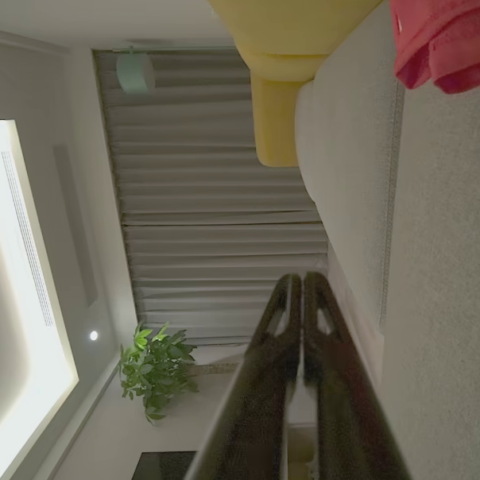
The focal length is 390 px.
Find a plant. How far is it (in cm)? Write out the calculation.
Pixel: (155, 364)
Edges: (120, 375), (188, 371)
Size in the image = √((188 − 120)² + (375 − 371)²) = 68 px
Actual size ≈ 57.5 cm
Distance = focal length × actual size / size in the image = 390 × 57.5 / 68 = 329.8 cm
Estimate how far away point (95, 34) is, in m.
2.658
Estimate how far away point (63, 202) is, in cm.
331.8
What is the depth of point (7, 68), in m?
2.644
